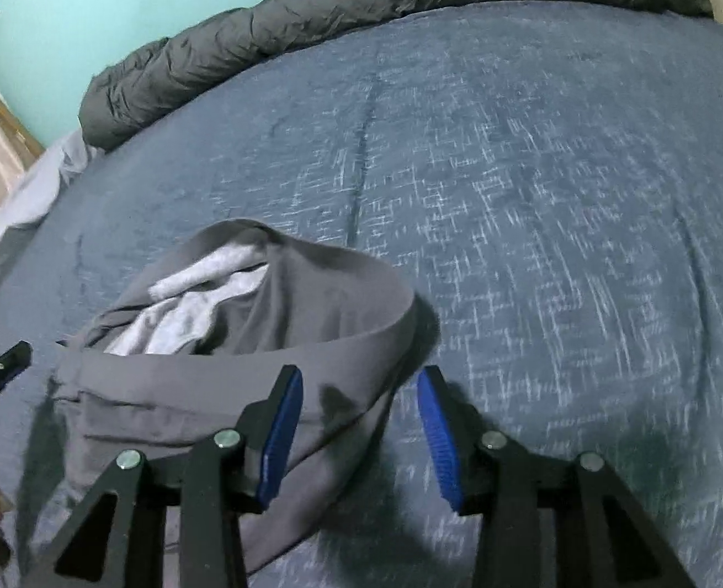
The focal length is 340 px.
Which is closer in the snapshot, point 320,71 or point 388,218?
point 388,218

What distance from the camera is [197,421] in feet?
0.465

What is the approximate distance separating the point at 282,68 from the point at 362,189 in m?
0.469

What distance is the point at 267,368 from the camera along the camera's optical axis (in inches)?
5.54

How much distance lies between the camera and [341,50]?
0.464 m

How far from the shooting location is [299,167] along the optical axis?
251 mm

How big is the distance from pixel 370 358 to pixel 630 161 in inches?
7.88

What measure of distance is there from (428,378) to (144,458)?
0.287 feet

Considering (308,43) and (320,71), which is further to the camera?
(308,43)

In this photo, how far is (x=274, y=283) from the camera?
0.175 meters

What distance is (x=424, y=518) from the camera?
0.326 feet

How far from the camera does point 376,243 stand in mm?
178

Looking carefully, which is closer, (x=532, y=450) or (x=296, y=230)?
(x=532, y=450)

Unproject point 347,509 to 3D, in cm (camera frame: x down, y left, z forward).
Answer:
(8.3, 0.5, 11.0)

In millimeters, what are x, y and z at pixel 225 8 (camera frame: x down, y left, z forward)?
(-896, 431, 706)

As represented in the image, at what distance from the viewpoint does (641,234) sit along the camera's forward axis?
4.87 inches

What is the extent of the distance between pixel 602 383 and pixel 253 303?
0.170m
